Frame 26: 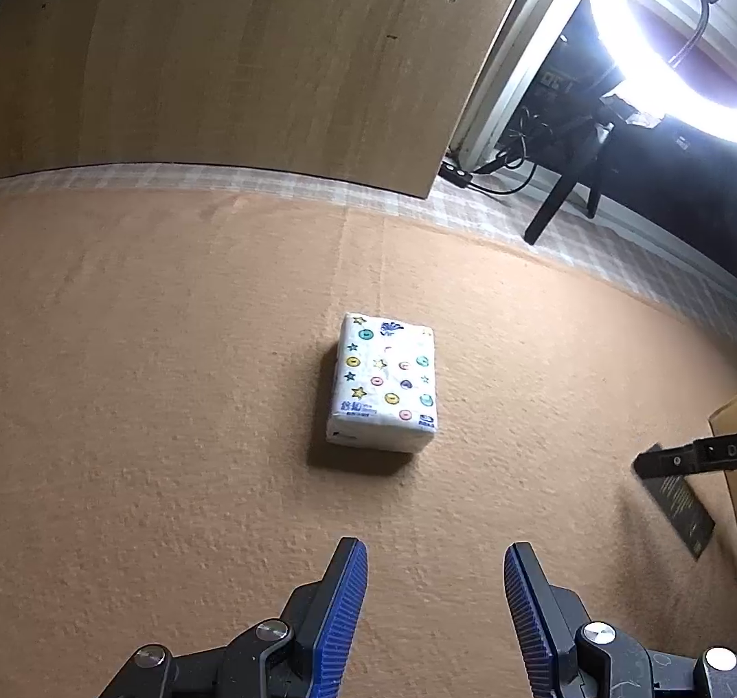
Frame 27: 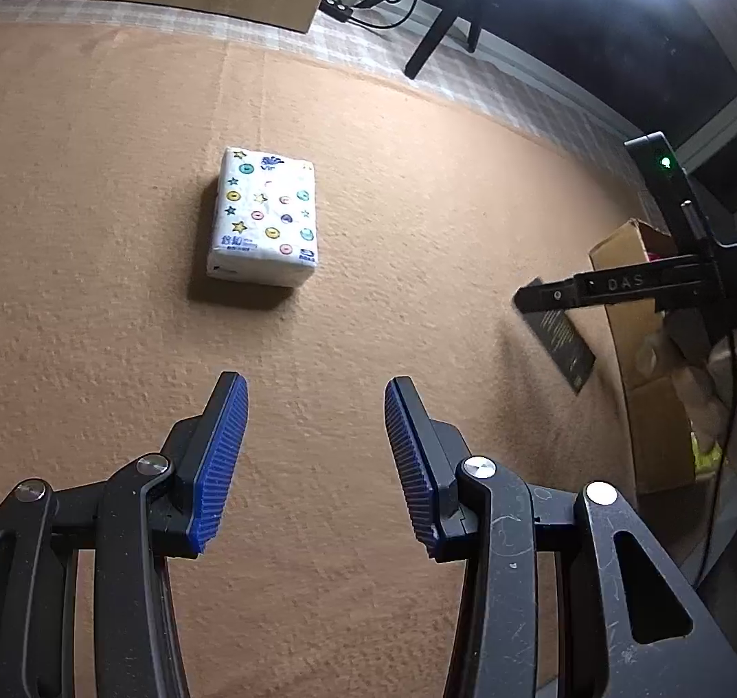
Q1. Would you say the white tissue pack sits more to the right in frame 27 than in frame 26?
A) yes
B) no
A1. B

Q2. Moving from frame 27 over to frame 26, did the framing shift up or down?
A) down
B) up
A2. B

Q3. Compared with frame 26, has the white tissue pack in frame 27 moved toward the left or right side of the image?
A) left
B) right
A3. A

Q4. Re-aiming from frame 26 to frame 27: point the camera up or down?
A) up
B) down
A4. B

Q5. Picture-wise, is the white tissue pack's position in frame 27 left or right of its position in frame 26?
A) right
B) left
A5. B

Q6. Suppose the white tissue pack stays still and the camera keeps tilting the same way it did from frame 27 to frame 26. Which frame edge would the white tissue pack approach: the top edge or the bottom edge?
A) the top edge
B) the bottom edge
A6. B

